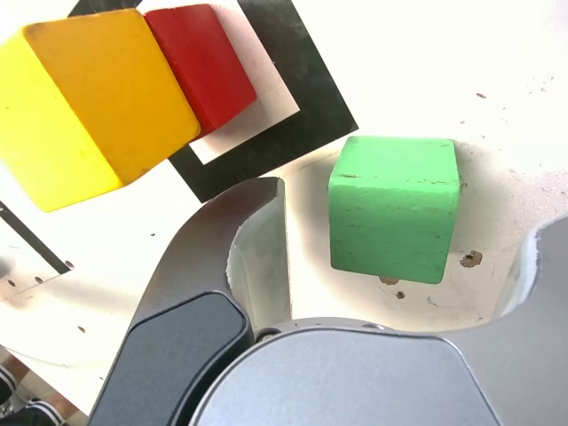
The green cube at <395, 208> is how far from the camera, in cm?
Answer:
Around 11.2cm
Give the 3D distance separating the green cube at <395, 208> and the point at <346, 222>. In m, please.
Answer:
Around 0.018m
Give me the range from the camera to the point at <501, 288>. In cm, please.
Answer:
Around 16.1cm
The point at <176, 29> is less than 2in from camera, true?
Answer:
No
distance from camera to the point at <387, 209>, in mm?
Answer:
Around 114mm
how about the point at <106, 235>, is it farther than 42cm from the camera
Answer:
No
